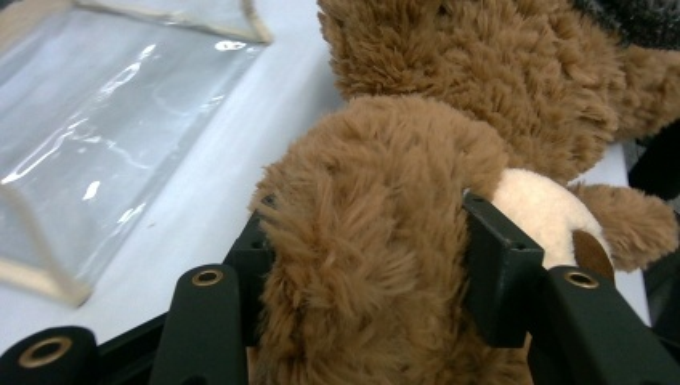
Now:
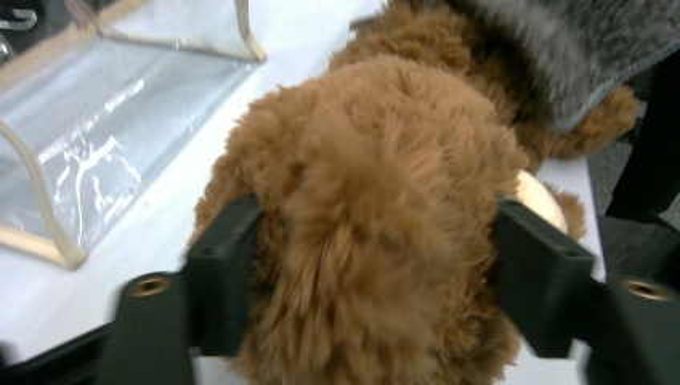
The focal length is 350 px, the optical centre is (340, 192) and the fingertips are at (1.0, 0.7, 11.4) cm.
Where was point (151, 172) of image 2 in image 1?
[154, 184]
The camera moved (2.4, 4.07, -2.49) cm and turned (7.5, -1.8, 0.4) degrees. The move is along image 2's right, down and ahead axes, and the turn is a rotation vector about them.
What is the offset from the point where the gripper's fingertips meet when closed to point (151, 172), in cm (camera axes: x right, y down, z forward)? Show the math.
Same point in image 1: (154, 184)
Lens distortion: small
With the camera's turn undone = (154, 184) rotated by (-7.5, 1.8, -0.4) degrees = (167, 231)
Disparity in y = 231 − 172 = 59 px
Pixels from centre = 231 − 192 = 39 px
Depth = (focal length × move down − pixels from centre × move ahead) ÷ disparity = (350 × 4.07 − 39 × (-2.49)) ÷ 59 = (1424.5 − (-97.11)) ÷ 59 = 1521.61 ÷ 59 = 25.8 cm
Right of the camera = (x − centre x) × depth ÷ focal length = (151 − 340) × 25.8 ÷ 350 = -13.9 cm
Down from the camera = (y − centre y) × depth ÷ focal length = (172 − 192) × 25.8 ÷ 350 = -1.5 cm
From the fingertips = (right, down, depth) − fingertips = (-13.9, -1.5, 25.8) − (1.0, 0.7, 11.4) = (-14.9, -2.2, 14.4) cm
If I closed now, would that point be between the fingertips? no
